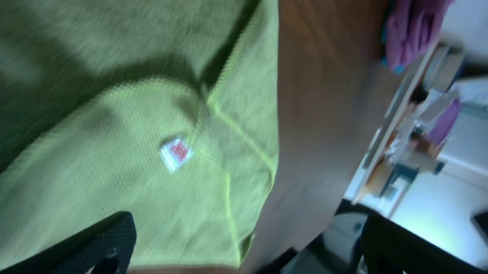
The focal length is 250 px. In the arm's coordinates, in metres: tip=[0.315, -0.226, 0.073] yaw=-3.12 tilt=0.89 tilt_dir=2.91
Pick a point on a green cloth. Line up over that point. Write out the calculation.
Green cloth: pixel (88, 173)
Going straight down, the gripper lands at: (137, 144)
Offset right in the image ≈ -0.026 m
Offset up in the image ≈ -0.006 m
Image right, in the arm's axes = (cos(yaw), sin(yaw)) = (cos(-3.12), sin(-3.12)) = (-1.000, -0.022)
Image up, in the arm's axes = (-sin(yaw), cos(yaw)) = (0.022, -1.000)
Move = offset right * image right + offset up * image up = -0.026 * (-1.000, -0.022) + (-0.006) * (0.022, -1.000) = (0.026, 0.007) m
Goal = tip + move = (0.315, -0.226) + (0.026, 0.007) = (0.341, -0.219) m
Distance to move = sqrt(0.026^2 + 0.007^2) = 0.027 m
Already lined up (within 0.02 m)? 0.027 >= 0.02, so no
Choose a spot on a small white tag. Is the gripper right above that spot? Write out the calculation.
Small white tag: pixel (175, 152)
Going straight down, the gripper lands at: (137, 144)
Offset right in the image ≈ 0.021 m
Offset up in the image ≈ -0.018 m
Image right, in the arm's axes = (cos(yaw), sin(yaw)) = (cos(-3.12), sin(-3.12)) = (-1.000, -0.022)
Image up, in the arm's axes = (-sin(yaw), cos(yaw)) = (0.022, -1.000)
Move = offset right * image right + offset up * image up = 0.021 * (-1.000, -0.022) + (-0.018) * (0.022, -1.000) = (-0.021, 0.018) m
Goal = tip + move = (0.315, -0.226) + (-0.021, 0.018) = (0.294, -0.208) m
Distance to move = sqrt((-0.021)^2 + 0.018^2) = 0.028 m
Lined up (within 0.02 m)? 0.028 >= 0.02, so no
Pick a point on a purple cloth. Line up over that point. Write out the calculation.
Purple cloth: pixel (415, 17)
Going straight down, the gripper lands at: (137, 144)
Offset right in the image ≈ 0.430 m
Offset up in the image ≈ 0.009 m
Image right, in the arm's axes = (cos(yaw), sin(yaw)) = (cos(-3.12), sin(-3.12)) = (-1.000, -0.022)
Image up, in the arm's axes = (-sin(yaw), cos(yaw)) = (0.022, -1.000)
Move = offset right * image right + offset up * image up = 0.430 * (-1.000, -0.022) + 0.009 * (0.022, -1.000) = (-0.430, -0.018) m
Goal = tip + move = (0.315, -0.226) + (-0.430, -0.018) = (-0.115, -0.244) m
Distance to move = sqrt((-0.430)^2 + (-0.018)^2) = 0.430 m
Already lined up (within 0.02 m)? 0.430 >= 0.02, so no
